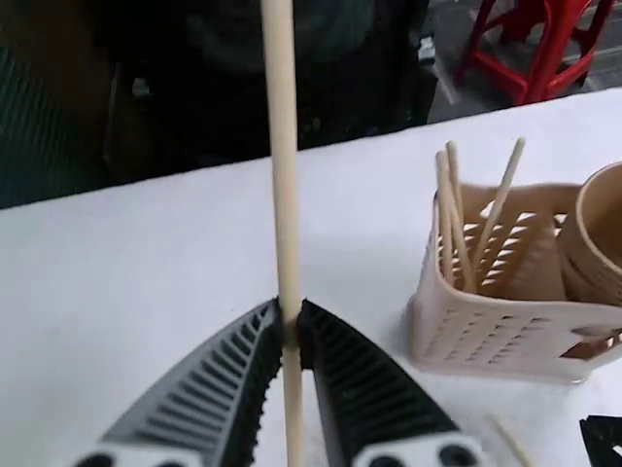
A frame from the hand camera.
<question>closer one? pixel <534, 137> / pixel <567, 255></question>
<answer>Pixel <567, 255></answer>
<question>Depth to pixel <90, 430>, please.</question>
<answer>0.335 metres</answer>
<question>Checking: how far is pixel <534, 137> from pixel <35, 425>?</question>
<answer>0.491 metres</answer>
